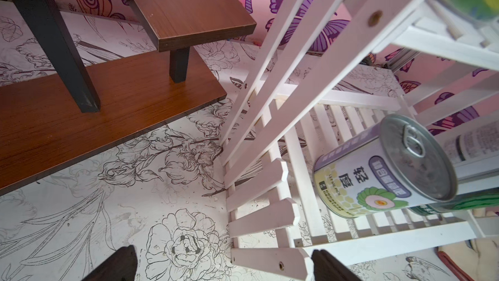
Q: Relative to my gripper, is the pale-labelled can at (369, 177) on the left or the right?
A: right
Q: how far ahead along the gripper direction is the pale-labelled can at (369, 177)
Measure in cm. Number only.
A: 7.0
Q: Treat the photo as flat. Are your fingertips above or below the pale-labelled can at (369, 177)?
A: below
